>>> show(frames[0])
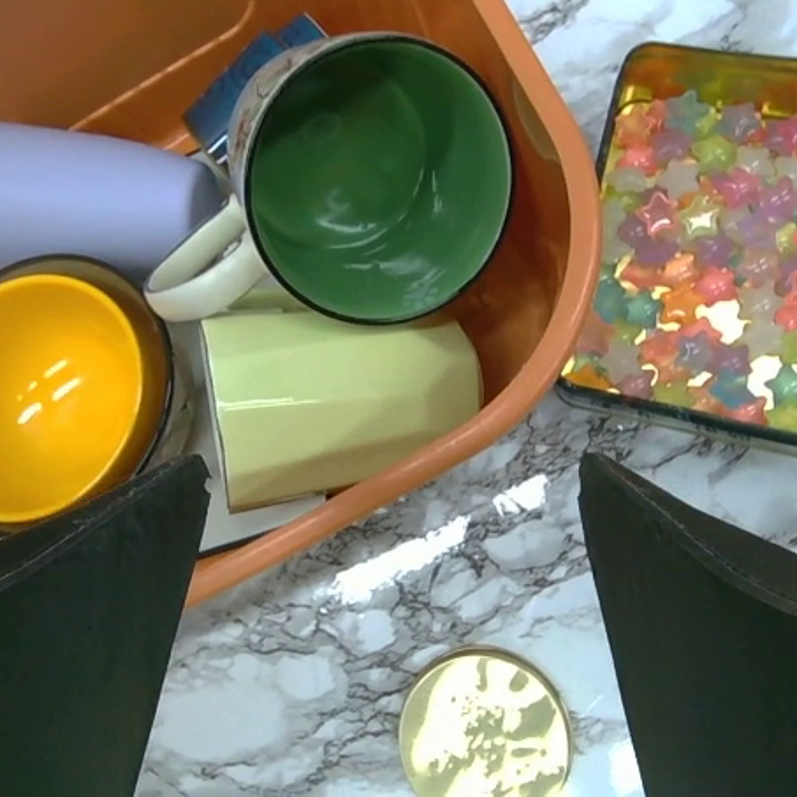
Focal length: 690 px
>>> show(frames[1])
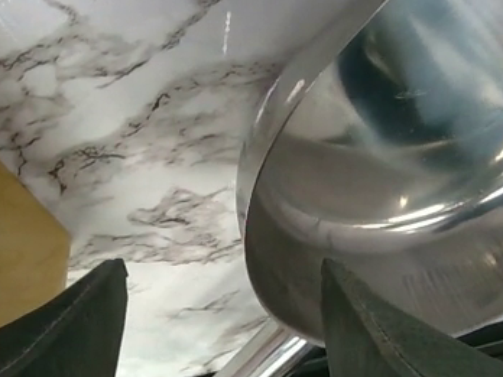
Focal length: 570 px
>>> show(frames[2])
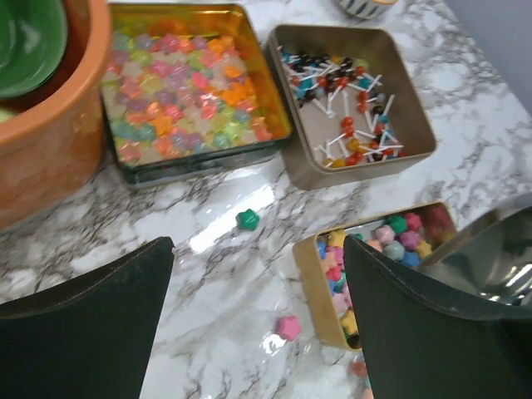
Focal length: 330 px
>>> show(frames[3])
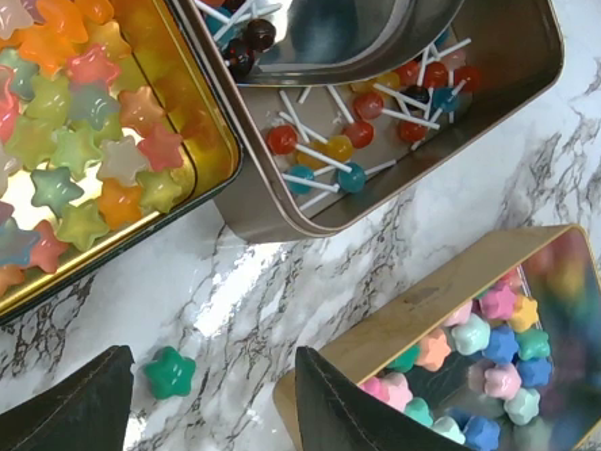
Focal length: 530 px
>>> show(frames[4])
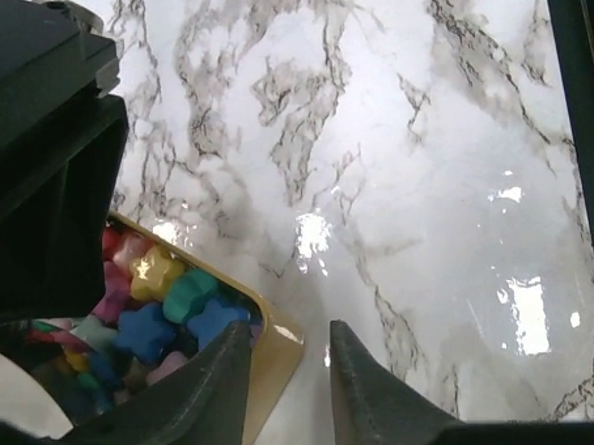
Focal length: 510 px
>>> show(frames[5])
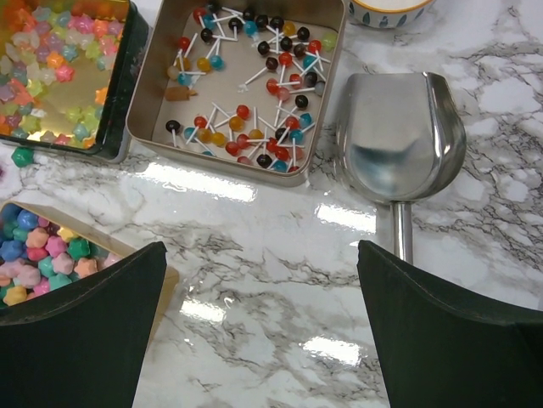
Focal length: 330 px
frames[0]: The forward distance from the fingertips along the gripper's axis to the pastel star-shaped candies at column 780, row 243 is 18.5 centimetres.
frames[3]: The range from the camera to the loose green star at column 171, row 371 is 23.3 centimetres.
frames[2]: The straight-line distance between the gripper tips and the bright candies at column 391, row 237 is 28.1 centimetres.
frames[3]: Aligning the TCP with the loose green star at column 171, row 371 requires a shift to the left.
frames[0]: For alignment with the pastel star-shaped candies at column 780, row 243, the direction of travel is right.
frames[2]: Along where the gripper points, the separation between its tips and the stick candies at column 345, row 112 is 29.3 centimetres.
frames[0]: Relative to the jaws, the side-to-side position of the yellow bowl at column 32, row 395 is 17.6 centimetres left.
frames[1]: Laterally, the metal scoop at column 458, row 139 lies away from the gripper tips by 7.5 centimetres right.
